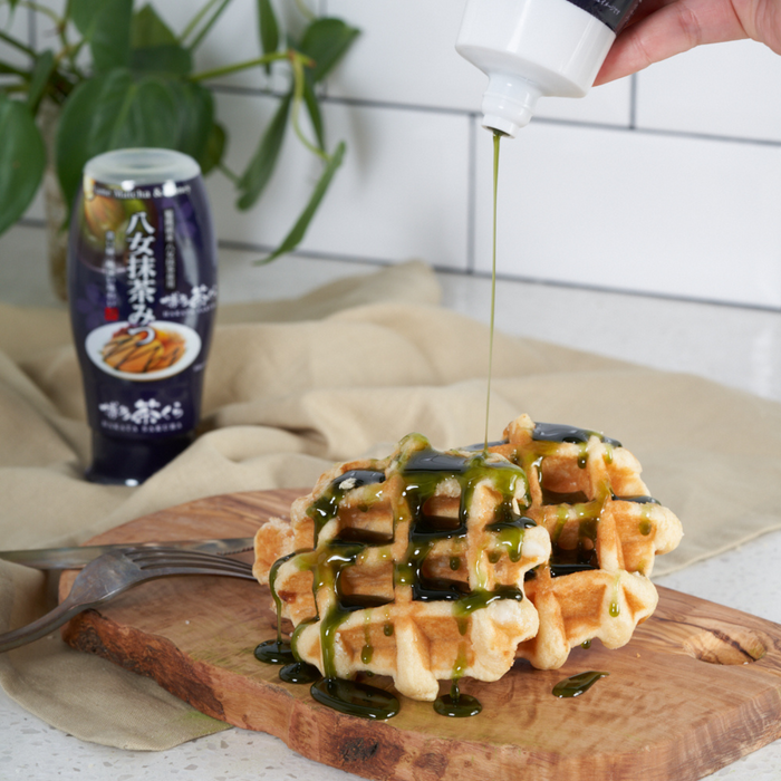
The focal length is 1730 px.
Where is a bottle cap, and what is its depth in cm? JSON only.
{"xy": [132, 459], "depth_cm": 80.5}
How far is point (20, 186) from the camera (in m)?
0.919
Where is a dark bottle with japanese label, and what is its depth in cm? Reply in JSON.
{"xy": [142, 306], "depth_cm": 76.6}
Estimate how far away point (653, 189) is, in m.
1.042
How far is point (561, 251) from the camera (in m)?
1.090
